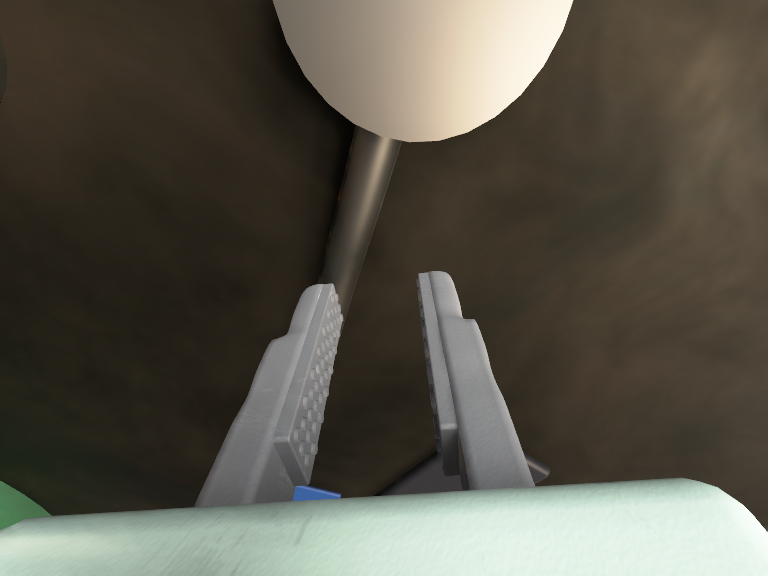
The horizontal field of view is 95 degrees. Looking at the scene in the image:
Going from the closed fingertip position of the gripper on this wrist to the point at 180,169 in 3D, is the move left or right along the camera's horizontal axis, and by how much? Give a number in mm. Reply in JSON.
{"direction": "left", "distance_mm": 76}

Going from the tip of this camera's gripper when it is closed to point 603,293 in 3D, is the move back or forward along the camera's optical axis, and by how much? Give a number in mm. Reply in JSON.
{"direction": "forward", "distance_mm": 25}

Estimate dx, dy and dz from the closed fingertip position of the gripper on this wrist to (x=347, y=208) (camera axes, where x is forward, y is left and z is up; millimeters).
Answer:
(-12, 11, 23)

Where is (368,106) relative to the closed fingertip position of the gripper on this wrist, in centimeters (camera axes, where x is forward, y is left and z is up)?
(-3.7, 0.3, 4.5)

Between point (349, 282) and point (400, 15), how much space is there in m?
0.09

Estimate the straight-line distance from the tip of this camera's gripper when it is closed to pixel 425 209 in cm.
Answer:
3.2

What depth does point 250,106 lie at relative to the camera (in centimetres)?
12.2

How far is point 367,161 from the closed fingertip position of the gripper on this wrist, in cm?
4.2

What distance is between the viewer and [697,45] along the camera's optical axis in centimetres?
11.2

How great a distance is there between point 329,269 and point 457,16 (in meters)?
0.09

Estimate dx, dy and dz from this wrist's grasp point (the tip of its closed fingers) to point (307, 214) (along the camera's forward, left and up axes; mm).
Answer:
(7, 29, 25)

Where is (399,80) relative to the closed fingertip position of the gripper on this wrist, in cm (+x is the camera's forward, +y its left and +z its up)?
(-4.0, -0.6, 5.1)

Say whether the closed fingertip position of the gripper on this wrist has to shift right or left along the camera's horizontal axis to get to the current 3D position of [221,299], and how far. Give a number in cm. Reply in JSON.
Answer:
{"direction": "left", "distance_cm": 7.4}

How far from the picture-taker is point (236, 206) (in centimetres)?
14.0

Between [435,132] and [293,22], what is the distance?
4.5 cm

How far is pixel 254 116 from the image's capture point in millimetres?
124

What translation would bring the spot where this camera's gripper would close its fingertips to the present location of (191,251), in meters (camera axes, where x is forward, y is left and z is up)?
(0.016, 0.081, 0.011)

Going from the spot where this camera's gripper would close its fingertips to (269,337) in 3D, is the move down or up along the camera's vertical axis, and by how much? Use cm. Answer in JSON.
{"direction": "down", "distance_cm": 3.0}

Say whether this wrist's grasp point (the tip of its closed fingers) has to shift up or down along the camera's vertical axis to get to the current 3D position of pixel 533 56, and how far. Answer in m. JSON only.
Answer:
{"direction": "up", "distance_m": 0.057}

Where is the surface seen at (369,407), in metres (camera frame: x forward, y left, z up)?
(0.200, 0.008, -0.068)
